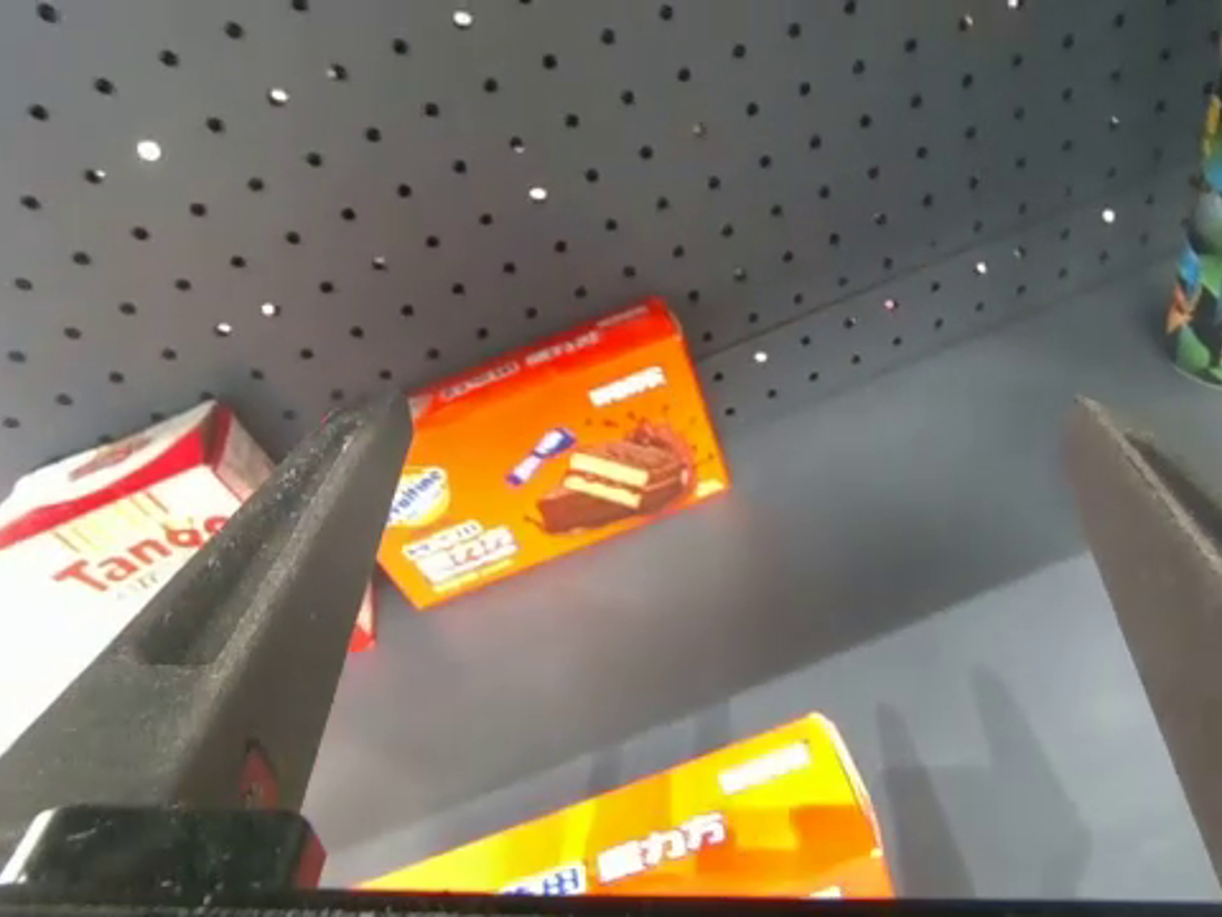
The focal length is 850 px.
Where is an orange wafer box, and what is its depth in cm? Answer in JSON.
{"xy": [110, 518], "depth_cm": 33.7}
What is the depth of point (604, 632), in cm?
39.1
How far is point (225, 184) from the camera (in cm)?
32.0
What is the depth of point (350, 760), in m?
0.377
